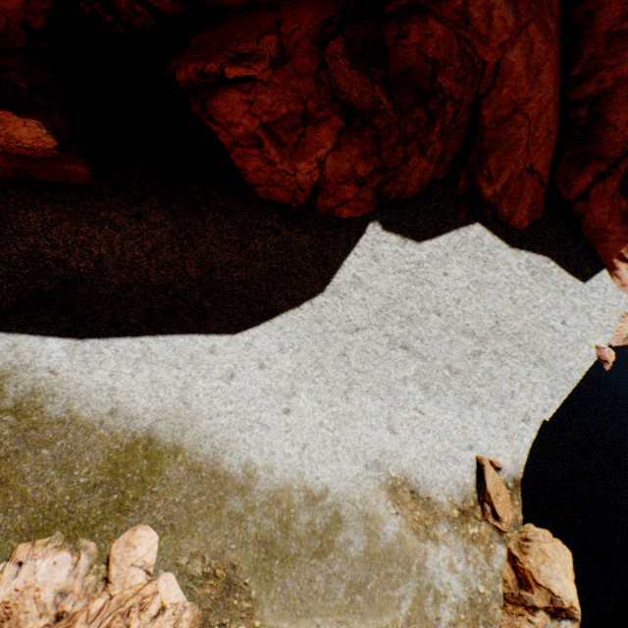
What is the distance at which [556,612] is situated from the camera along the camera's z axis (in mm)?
6668

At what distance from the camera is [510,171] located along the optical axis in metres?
9.97

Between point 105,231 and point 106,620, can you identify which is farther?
point 105,231

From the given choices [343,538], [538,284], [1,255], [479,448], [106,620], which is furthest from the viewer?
[538,284]

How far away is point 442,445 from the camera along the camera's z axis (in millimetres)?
7883

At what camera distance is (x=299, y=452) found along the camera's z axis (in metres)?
6.86

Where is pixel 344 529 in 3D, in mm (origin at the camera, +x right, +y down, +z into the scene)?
(635, 4426, 6453)

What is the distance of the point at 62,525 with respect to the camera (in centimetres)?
573

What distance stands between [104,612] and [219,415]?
3.25 meters

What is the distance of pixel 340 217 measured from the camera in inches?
352

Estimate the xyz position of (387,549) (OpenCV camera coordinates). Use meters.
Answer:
(1.53, 4.91, 6.57)

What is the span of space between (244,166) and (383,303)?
17.3 ft

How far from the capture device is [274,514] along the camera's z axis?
247 inches

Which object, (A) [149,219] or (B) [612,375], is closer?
(A) [149,219]

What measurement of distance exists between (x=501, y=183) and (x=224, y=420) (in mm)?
10732

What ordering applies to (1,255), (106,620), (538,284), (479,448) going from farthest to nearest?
(538,284) > (479,448) > (1,255) > (106,620)

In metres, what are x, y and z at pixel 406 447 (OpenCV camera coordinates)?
(2.24, 3.23, 7.58)

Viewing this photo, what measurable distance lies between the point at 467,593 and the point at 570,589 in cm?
220

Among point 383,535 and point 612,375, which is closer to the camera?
point 383,535

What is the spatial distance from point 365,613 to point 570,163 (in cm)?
1540

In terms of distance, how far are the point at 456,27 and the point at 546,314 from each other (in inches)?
352

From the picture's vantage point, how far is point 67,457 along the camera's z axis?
612cm

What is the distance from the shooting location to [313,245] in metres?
8.65
